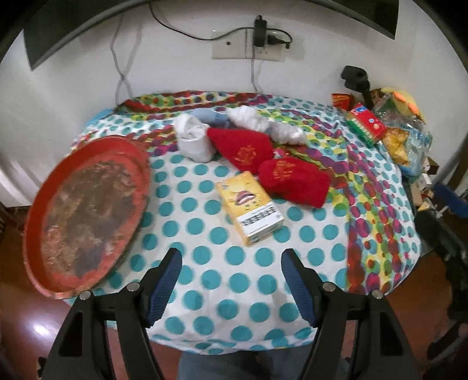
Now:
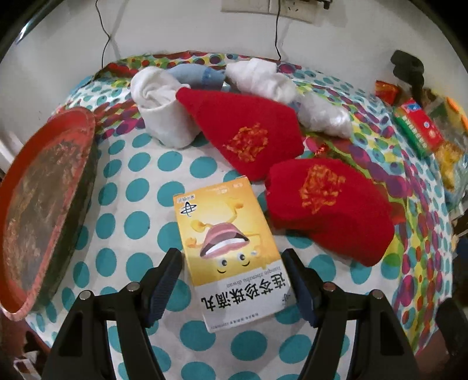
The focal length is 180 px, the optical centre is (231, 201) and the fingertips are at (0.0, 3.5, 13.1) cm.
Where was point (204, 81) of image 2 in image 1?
[216, 121]
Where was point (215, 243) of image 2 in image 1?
[242, 199]
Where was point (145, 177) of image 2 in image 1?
[188, 179]
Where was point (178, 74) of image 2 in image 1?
[200, 117]
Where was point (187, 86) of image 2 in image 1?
[208, 125]
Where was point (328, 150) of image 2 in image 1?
[291, 154]
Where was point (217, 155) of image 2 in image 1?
[228, 164]
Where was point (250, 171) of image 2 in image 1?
[248, 169]
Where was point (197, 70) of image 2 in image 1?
[211, 114]
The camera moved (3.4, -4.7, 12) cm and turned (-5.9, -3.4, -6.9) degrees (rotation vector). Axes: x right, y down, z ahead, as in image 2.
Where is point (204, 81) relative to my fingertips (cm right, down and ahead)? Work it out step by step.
Same point in image 1: (216, 121)
Lens distortion: too large to triangulate
Depth ≈ 14.1 cm
Right of the camera ≈ -2.5 cm
Down from the camera ≈ -11.3 cm
From the fingertips = (right, down, depth) − fingertips = (-2.5, -11.3, 14.1) − (0.0, 3.5, 13.1) = (-2.5, -14.8, 1.0) cm
Between the fingers? no
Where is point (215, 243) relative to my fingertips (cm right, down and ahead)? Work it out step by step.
Same point in image 1: (242, 199)
Lens distortion: small
With the camera's turn undone = (242, 199) rotated by (5.9, 3.4, 6.9) degrees = (254, 182)
Shift in y = 182 − 243 = -61 px
Pixels from centre = 182 − 201 = -19 px
Depth = (focal length × move down − pixels from centre × move ahead) / shift = (180 × (-4.7) − (-19) × 12) / (-61) = (-846 − (-228)) / (-61) = -618 / (-61) = 10.1 cm
Right of the camera = (x − centre x) × depth / focal length = (215 − 231) × 10.1 / 180 = -0.9 cm
Down from the camera = (y − centre y) × depth / focal length = (243 − 201) × 10.1 / 180 = 2.4 cm
From the fingertips = (right, down, depth) − fingertips = (-0.9, 2.4, 10.1) − (0.0, 3.5, 13.1) = (-0.9, -1.1, -3.0) cm
Between the fingers? maybe
